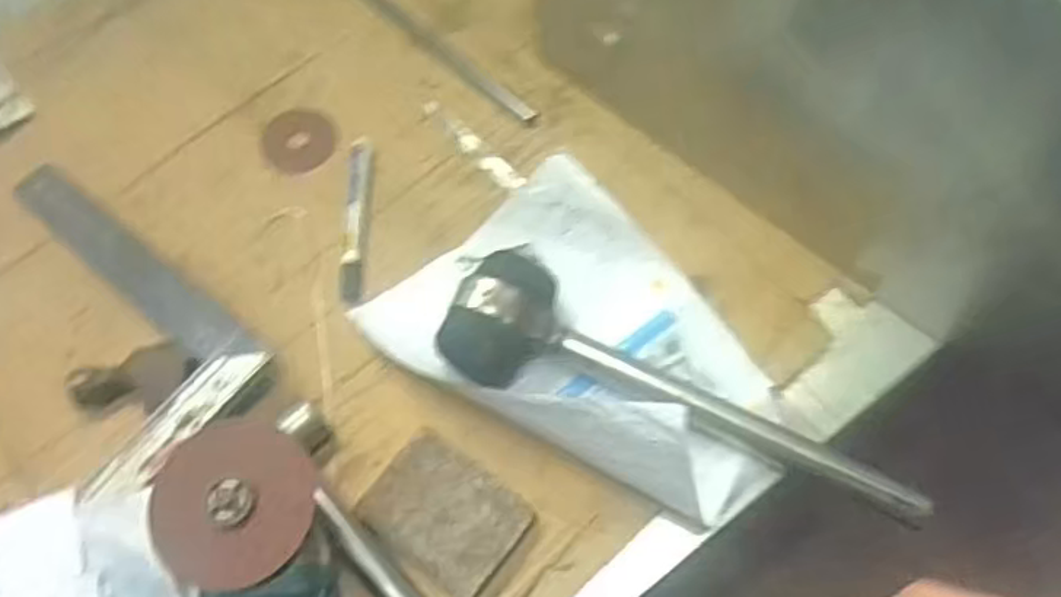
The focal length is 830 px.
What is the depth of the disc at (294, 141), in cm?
69.9
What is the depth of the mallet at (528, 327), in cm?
57.5
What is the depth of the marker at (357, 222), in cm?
65.3
